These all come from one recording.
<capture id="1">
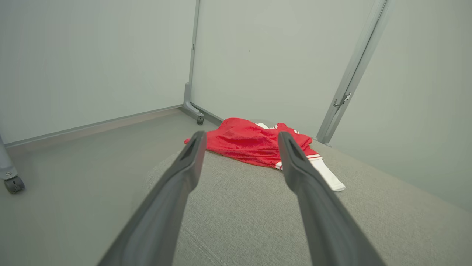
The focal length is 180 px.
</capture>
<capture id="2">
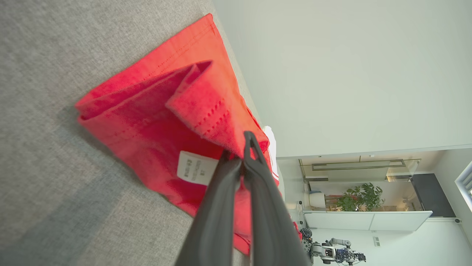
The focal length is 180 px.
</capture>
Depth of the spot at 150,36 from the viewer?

143 mm

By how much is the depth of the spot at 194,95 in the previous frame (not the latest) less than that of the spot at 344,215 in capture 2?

1574 mm

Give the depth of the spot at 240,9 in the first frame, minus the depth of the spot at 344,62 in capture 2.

284 mm

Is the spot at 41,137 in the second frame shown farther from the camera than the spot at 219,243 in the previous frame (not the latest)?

no

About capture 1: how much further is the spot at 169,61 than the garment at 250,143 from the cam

601 mm

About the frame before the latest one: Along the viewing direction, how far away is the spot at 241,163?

373 mm

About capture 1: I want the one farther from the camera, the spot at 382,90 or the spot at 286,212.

the spot at 382,90

